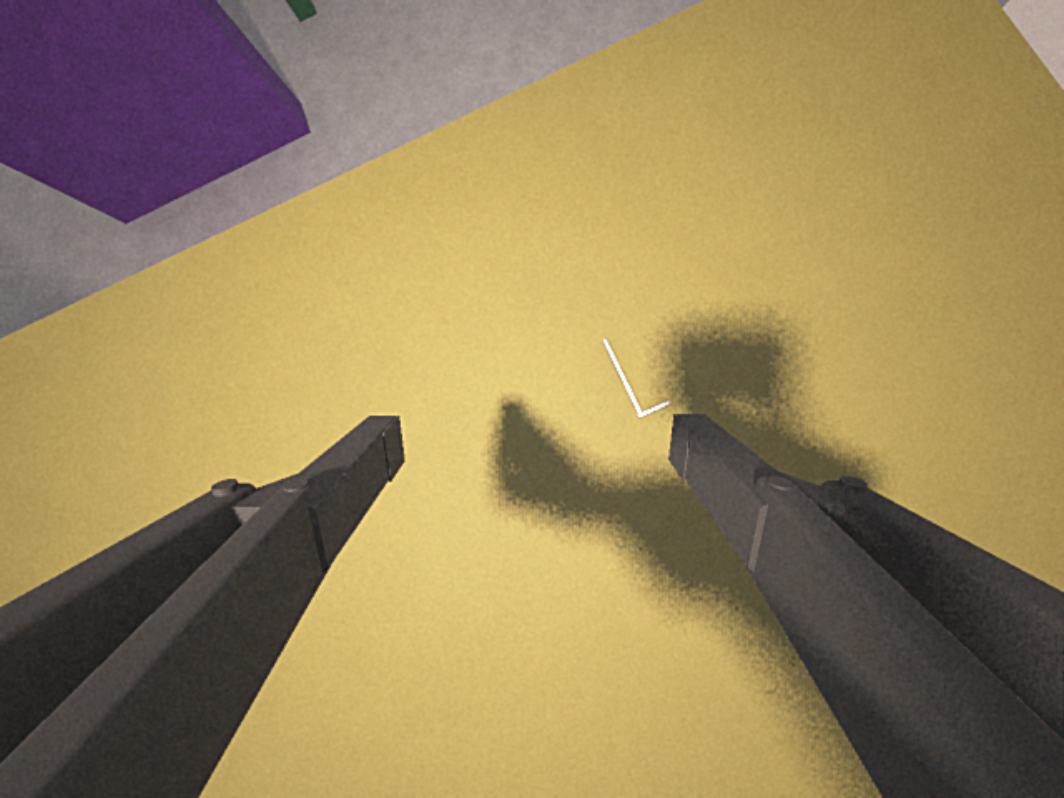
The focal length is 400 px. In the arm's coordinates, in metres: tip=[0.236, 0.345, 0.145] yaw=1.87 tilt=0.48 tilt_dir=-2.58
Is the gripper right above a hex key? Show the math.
Hex key: at (627, 386)
Where the gripper would land: (560, 444)
Error right in the picture ≈ 0.041 m
Error up in the picture ≈ 0.033 m
Picture right, in the arm's axes = (cos(yaw), sin(yaw)) = (cos(1.87), sin(1.87)) = (-0.295, 0.956)
Picture up, in the arm's axes = (-sin(yaw), cos(yaw)) = (-0.956, -0.295)
Move = error right * picture right + error up * picture up = 0.041 * (-0.295, 0.956) + 0.033 * (-0.956, -0.295) = (-0.044, 0.029) m
Target = tip + move = (0.236, 0.345) + (-0.044, 0.029) = (0.192, 0.374) m
Length of the move = sqrt((-0.044)^2 + 0.029^2) = 0.053 m
Lined up (within 0.02 m)? 0.053 >= 0.02, so no
